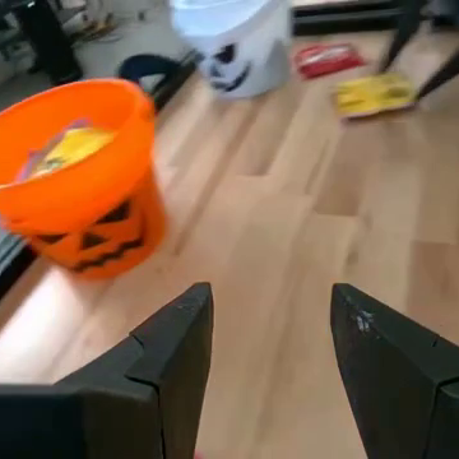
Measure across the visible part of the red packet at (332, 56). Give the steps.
Actual size: about 7.9 cm
Endpoints: (297, 65), (356, 50)
Size in pixels = sqrt((356 - 297)^2 + (65 - 50)^2) = 61 px
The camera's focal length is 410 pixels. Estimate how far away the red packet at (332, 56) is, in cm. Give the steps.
Depth = focal length * actual size / size in pixels = 410 * 7.9 / 61 = 53.1 cm
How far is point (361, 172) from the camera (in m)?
0.372
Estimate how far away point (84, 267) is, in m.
0.330
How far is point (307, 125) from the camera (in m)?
0.445
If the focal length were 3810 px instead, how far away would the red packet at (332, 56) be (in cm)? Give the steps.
Depth = focal length * actual size / size in pixels = 3810 * 7.9 / 61 = 493.4 cm
